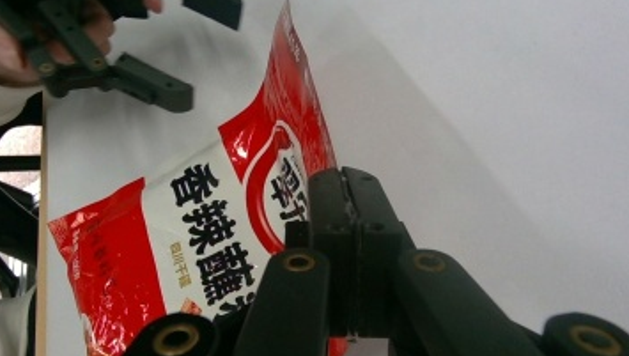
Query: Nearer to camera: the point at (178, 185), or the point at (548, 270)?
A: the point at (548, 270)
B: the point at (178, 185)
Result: A
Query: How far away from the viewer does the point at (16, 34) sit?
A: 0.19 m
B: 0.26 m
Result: A
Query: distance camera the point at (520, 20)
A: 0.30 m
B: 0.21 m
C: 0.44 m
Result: B
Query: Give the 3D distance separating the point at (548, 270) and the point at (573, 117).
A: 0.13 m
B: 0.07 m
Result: B
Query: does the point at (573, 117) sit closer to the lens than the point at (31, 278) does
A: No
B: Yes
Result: B
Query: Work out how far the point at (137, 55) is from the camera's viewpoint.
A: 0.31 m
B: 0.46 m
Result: A
